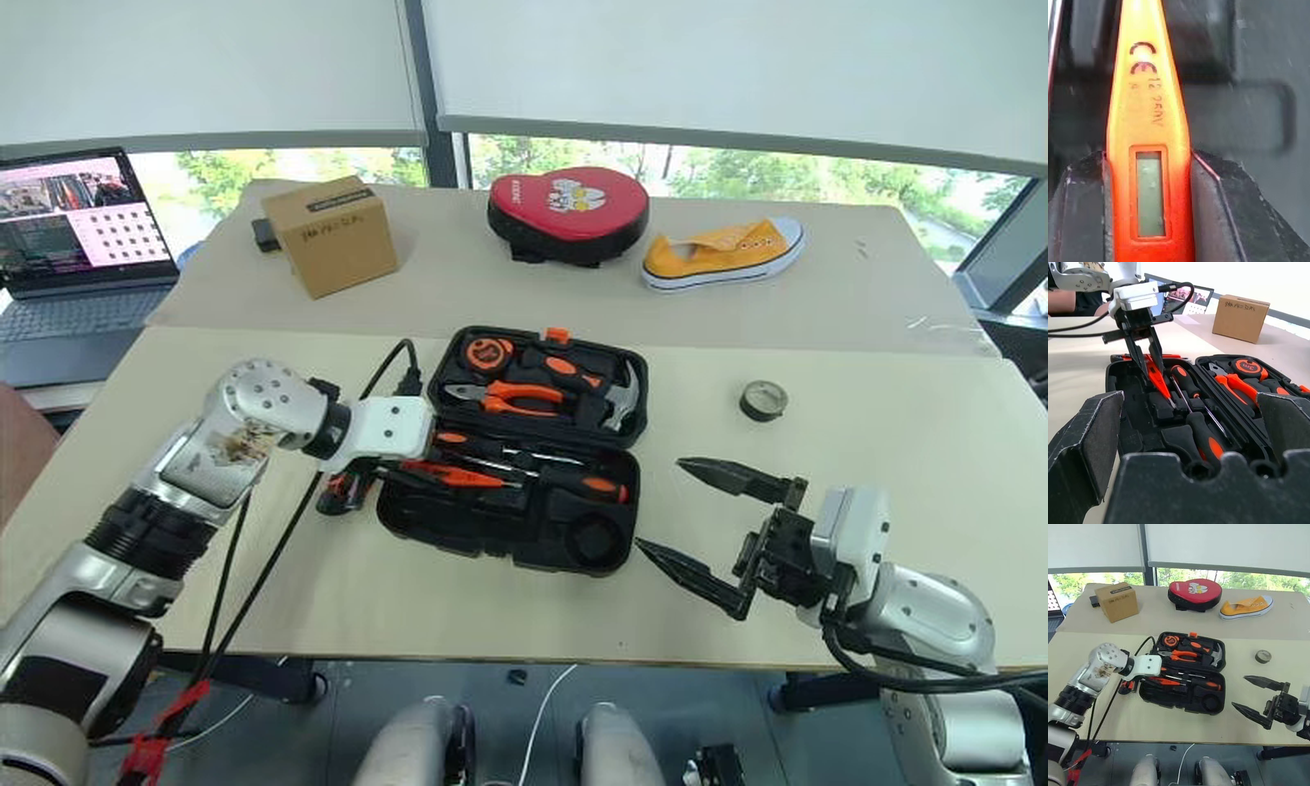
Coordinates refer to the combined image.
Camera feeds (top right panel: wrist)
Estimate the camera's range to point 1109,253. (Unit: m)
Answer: The z-distance from the camera to point 1109,253 is 0.06 meters.
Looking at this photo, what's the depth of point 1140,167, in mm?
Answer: Relative to the camera, point 1140,167 sits at a depth of 89 millimeters.
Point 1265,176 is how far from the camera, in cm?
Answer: From where the picture was taken, point 1265,176 is about 11 centimeters away.
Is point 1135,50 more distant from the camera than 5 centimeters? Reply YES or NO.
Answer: YES
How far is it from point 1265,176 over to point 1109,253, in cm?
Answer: The real-world distance between point 1265,176 and point 1109,253 is approximately 6 centimeters.
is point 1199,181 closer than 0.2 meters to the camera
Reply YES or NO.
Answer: YES
